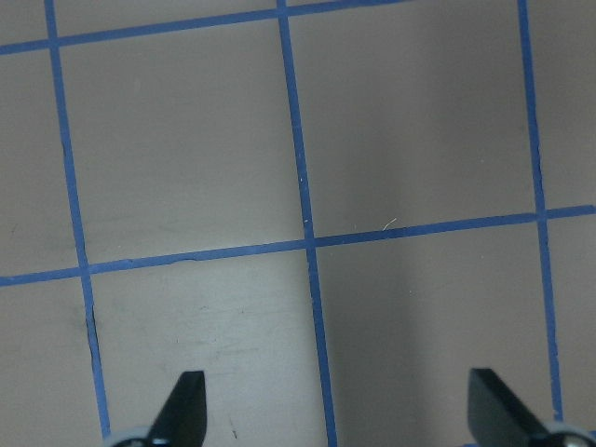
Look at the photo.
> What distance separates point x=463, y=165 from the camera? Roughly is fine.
18 in
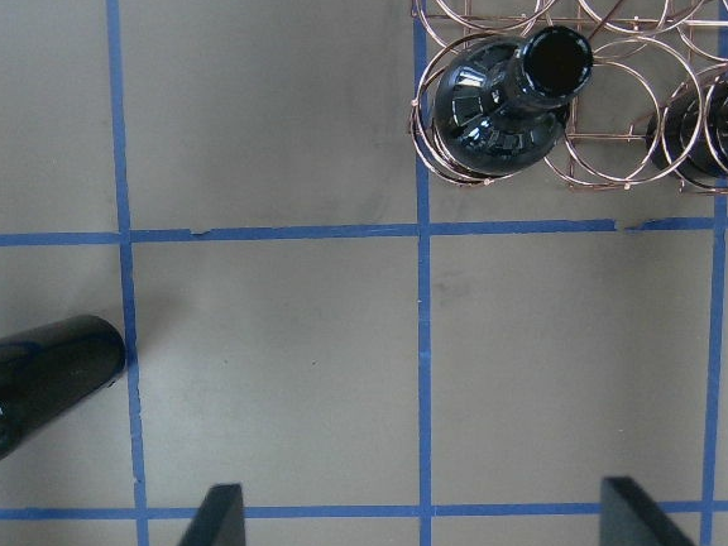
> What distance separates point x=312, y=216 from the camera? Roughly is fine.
19 in
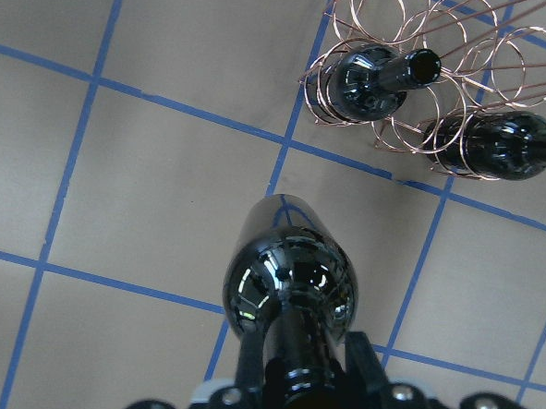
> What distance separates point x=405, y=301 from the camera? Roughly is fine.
24 in
